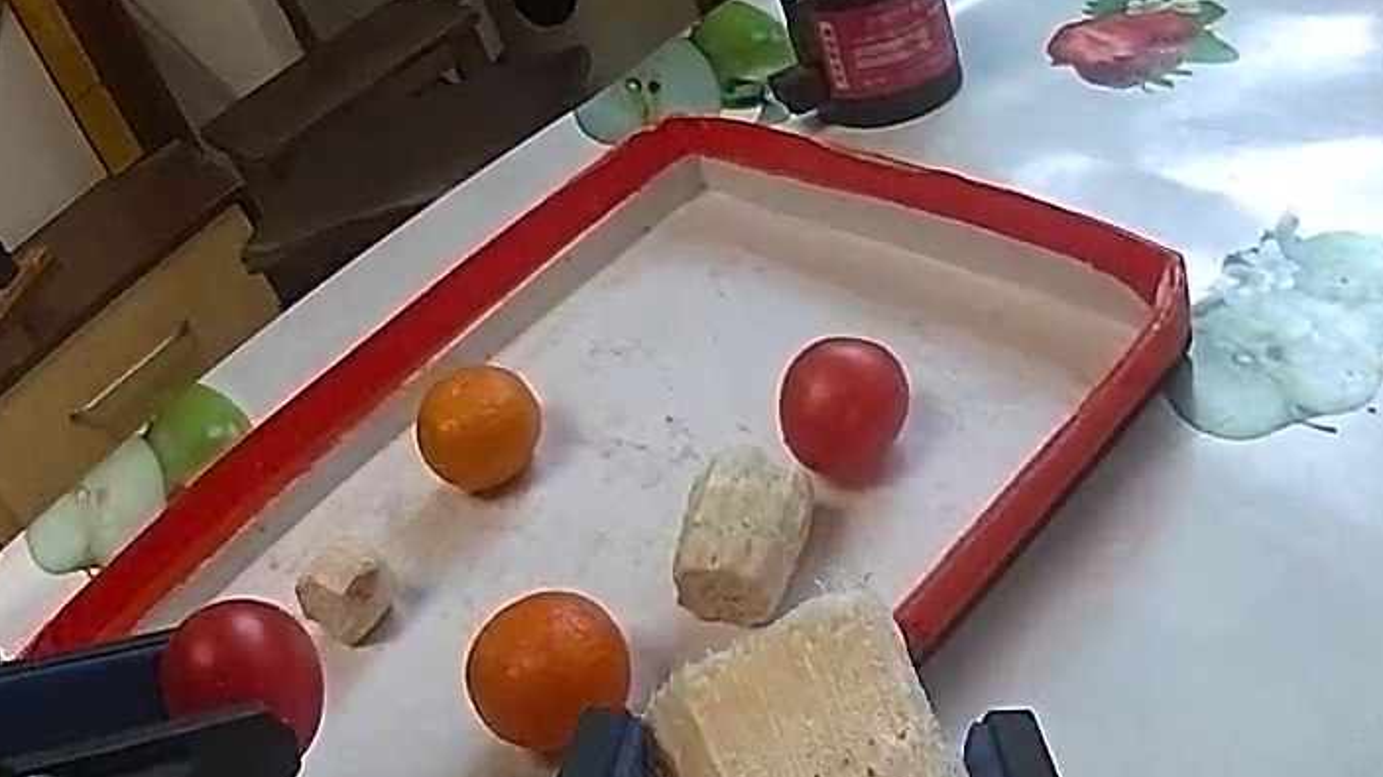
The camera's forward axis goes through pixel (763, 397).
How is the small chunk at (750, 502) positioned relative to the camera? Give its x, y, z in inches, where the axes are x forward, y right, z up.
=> (10.7, -0.4, -0.6)
